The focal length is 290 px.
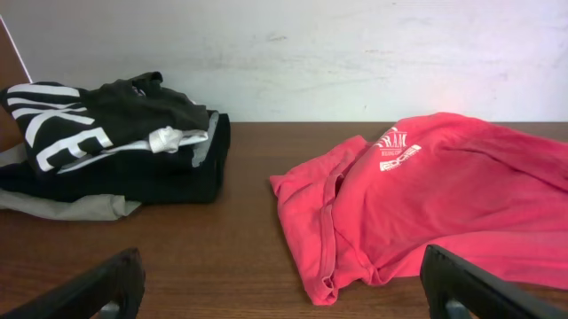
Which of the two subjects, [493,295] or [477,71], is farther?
[477,71]

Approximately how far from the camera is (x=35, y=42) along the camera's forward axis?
56.5 cm

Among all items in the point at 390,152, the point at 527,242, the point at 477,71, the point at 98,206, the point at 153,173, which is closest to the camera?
the point at 527,242

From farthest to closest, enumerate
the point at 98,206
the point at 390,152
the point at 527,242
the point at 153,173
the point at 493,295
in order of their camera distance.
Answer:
1. the point at 390,152
2. the point at 153,173
3. the point at 98,206
4. the point at 527,242
5. the point at 493,295

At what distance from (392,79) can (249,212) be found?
40.2cm

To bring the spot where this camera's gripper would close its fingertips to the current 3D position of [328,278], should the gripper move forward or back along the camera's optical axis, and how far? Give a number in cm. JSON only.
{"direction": "forward", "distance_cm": 17.5}

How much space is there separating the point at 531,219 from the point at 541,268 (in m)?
0.080

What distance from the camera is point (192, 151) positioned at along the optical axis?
0.419m

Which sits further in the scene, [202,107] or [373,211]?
[202,107]

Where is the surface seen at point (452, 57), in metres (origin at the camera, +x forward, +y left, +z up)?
(0.548, -0.320, 0.198)

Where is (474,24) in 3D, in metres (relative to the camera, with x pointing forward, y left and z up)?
(0.518, -0.344, 0.247)

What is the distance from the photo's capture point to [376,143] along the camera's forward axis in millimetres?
460

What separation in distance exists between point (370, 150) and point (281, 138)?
175mm

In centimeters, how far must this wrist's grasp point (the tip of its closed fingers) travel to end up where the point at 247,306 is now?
19.4

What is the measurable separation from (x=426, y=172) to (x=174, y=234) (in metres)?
0.362

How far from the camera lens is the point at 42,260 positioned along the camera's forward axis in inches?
12.06

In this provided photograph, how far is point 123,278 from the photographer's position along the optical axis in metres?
0.083

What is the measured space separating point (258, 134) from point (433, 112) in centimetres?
37.0

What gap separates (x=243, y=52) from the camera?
56.0 centimetres

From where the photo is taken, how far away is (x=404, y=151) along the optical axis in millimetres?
468

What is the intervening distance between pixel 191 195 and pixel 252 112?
0.296 m

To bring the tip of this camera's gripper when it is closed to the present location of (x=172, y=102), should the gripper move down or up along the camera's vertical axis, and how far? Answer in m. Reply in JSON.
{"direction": "up", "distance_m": 0.123}

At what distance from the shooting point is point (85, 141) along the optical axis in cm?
36.0

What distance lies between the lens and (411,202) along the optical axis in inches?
14.68

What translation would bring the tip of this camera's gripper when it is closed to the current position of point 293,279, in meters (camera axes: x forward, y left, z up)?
(0.187, -0.009, -0.084)

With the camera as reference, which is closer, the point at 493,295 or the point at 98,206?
the point at 493,295

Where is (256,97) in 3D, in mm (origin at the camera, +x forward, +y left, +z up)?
(605, 59, 131)
